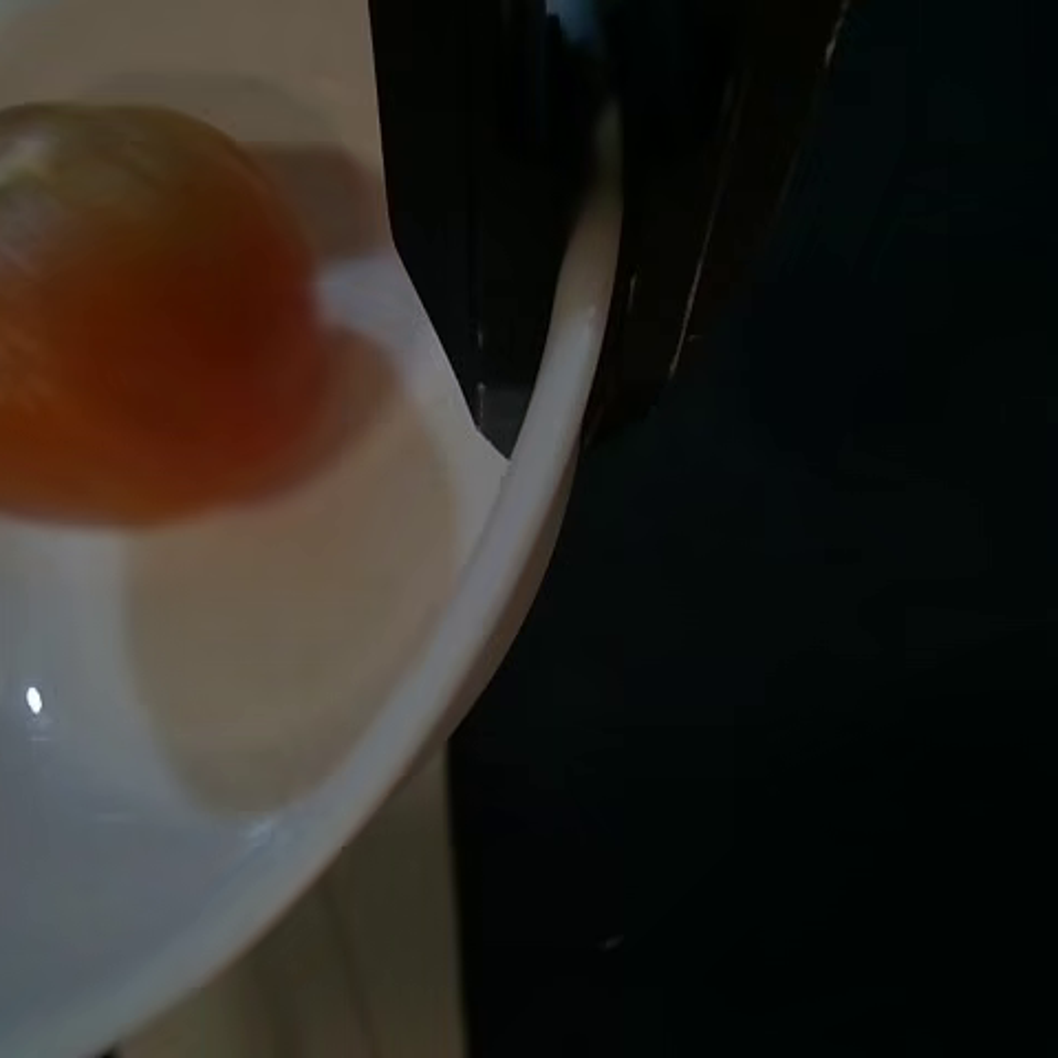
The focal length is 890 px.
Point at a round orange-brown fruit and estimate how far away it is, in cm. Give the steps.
Position in the image: (76, 307)
Opposite edges: (71, 104), (71, 519)
Apparent size = 519 − 104 = 415 px
Physical size ≈ 5.8 cm
Depth = focal length × physical size / apparent size = 890 × 5.8 / 415 = 12.4 cm
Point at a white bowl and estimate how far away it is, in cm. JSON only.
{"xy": [109, 794], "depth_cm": 13.9}
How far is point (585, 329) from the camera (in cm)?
6.9
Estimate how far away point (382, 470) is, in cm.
14.1
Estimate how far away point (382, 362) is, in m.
0.146
